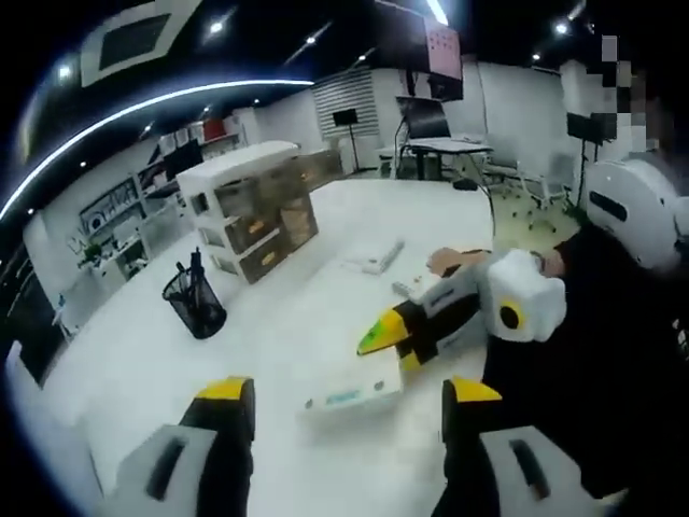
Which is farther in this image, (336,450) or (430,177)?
(430,177)

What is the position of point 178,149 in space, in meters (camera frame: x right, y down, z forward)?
(-2.175, -1.588, 1.942)

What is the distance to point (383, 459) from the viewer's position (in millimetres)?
157

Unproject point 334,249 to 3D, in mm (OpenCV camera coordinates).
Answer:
(-32, -53, 488)

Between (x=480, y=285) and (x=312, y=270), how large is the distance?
0.32m

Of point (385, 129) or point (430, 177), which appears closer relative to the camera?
point (430, 177)

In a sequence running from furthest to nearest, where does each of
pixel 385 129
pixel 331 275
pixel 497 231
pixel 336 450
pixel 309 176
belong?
pixel 385 129 > pixel 497 231 > pixel 331 275 > pixel 309 176 > pixel 336 450

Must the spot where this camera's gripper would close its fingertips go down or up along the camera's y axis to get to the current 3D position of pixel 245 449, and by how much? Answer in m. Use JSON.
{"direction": "down", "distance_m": 0.018}

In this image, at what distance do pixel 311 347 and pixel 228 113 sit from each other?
5.83 m

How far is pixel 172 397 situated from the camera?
225mm

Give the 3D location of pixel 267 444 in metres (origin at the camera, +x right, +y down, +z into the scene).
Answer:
(-0.087, 0.181, 0.180)

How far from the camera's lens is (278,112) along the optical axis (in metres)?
4.46

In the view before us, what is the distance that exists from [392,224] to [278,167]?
32.9 centimetres

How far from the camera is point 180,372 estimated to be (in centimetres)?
26.7

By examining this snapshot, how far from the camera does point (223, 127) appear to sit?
3.80 meters

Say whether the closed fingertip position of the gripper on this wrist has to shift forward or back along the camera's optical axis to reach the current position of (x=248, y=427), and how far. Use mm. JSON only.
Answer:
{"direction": "back", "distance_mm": 50}

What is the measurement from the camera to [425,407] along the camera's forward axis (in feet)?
0.63

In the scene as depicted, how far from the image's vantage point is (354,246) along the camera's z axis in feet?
1.55

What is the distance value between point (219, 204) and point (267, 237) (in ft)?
0.41

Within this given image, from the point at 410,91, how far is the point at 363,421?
1.23m

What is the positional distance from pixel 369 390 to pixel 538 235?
248.0cm

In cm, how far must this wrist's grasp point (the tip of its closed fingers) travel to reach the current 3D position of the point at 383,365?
5.8

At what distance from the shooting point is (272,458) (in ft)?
0.54

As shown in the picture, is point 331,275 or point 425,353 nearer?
point 425,353

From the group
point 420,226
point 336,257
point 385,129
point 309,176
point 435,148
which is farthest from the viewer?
point 385,129

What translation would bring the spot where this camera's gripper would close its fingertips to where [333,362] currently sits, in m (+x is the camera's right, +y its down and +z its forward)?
(-0.017, 0.057, 0.138)

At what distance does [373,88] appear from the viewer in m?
3.66
